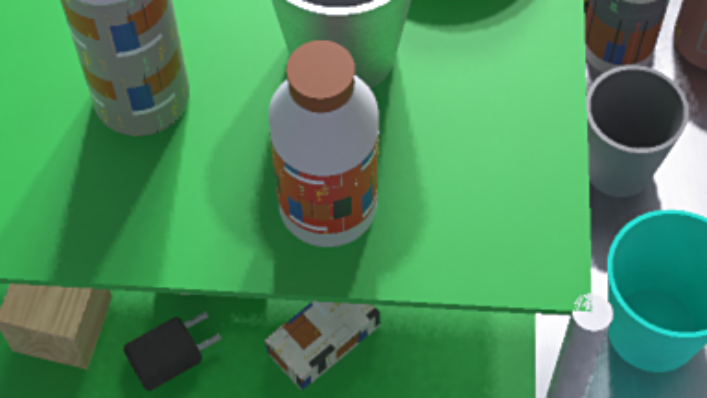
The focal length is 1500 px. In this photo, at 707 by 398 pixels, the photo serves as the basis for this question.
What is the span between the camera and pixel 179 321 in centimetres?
103.6

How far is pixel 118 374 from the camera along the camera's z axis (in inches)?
40.92

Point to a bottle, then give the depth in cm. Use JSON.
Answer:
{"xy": [324, 146], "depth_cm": 68.1}

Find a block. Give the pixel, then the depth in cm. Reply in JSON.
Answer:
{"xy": [54, 321], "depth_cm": 99.7}

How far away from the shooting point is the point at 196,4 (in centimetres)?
83.5

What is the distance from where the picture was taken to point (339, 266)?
763mm

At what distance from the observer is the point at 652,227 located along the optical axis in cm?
100.2

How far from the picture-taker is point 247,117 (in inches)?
31.59

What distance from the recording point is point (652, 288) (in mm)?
1067

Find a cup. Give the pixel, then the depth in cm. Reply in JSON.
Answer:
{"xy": [632, 120], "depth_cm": 110.0}

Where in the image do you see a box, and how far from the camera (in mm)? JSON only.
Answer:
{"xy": [321, 338], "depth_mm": 1023}

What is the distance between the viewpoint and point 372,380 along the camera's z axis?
1037mm
